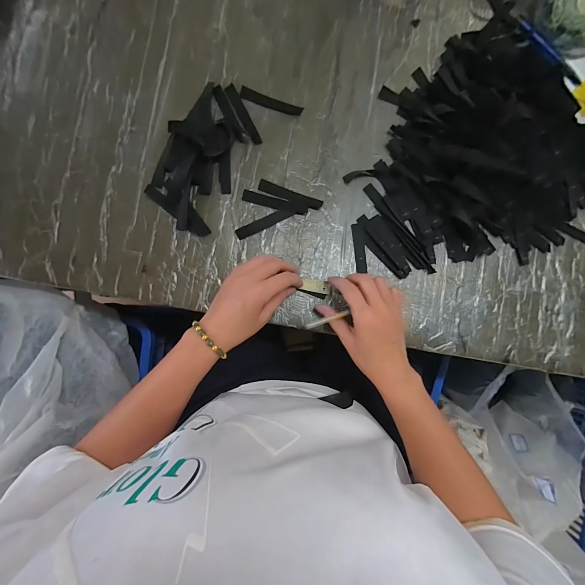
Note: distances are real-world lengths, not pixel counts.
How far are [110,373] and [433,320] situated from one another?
47.0cm

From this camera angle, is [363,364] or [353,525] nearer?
[353,525]

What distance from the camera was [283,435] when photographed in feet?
0.831

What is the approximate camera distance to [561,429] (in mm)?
533

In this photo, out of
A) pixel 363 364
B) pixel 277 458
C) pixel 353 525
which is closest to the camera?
pixel 353 525

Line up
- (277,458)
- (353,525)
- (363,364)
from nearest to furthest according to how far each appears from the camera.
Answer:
(353,525)
(277,458)
(363,364)

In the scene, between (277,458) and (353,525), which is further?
(277,458)

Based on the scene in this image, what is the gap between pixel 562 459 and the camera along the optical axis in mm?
535

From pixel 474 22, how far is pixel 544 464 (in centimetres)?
75.6

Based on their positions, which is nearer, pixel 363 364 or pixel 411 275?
pixel 363 364

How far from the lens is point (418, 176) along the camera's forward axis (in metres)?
0.390

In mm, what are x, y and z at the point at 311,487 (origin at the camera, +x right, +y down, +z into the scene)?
(13, 135, 198)

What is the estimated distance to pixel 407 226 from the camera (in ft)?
1.331

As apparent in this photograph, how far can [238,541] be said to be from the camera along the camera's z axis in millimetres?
160

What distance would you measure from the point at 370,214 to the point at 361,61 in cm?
22.8

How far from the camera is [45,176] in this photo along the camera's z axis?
0.383 m

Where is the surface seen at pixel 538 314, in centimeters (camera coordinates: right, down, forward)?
(34.6, 3.0, 40.2)

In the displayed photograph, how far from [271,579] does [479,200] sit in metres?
0.450

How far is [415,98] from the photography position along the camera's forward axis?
41.1 centimetres

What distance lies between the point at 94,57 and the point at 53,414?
0.484 m

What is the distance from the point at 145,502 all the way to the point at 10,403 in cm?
32.3

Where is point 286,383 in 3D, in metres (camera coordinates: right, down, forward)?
(-0.009, 0.134, 0.418)

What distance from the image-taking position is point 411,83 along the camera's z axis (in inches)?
16.45
